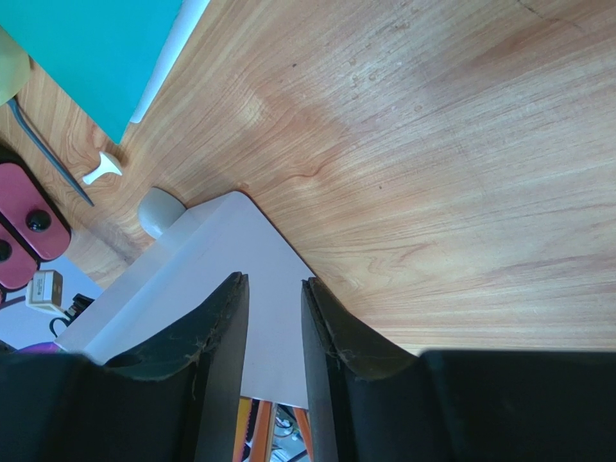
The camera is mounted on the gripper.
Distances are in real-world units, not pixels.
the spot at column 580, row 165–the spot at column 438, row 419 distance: 14.6 centimetres
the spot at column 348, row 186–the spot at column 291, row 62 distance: 6.8 centimetres
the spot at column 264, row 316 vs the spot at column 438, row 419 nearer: the spot at column 438, row 419
